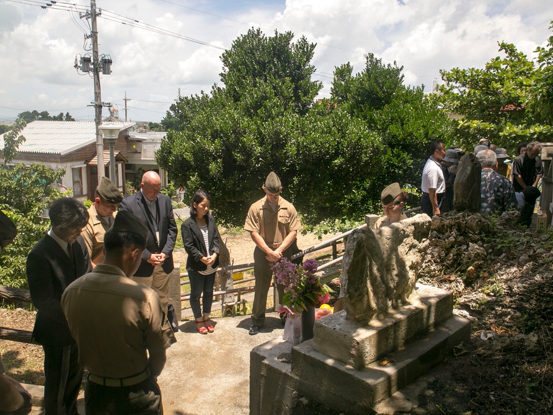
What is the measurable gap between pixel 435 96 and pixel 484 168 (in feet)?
19.4

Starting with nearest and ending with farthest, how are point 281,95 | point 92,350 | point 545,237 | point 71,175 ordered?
point 92,350
point 545,237
point 281,95
point 71,175

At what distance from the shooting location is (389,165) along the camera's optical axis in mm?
9293

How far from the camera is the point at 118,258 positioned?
2628mm

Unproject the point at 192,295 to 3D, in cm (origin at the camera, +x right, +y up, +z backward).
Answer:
(-104, -109, -552)

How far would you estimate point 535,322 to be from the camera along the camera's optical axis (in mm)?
3617

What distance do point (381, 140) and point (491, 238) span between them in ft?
15.1

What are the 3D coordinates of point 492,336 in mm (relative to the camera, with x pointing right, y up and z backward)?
(1775, -1055, -3642)

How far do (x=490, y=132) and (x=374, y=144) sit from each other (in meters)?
3.09

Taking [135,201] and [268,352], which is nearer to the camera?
[268,352]

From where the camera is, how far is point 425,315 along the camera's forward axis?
11.5ft

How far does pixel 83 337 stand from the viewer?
2.53m

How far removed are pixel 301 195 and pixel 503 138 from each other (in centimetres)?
449

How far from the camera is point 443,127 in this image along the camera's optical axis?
9.30 meters

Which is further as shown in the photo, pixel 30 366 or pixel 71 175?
pixel 71 175

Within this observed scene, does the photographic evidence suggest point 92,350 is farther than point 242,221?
No

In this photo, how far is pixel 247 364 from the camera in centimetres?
481

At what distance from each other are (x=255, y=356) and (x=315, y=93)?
7.68 metres

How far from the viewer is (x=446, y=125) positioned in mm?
9396

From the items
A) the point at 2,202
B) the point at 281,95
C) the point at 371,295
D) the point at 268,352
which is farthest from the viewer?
the point at 281,95

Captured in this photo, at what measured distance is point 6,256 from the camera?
753cm

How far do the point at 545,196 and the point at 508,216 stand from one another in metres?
3.24

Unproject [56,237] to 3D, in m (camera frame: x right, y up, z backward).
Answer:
(-1.65, -0.22, -3.36)
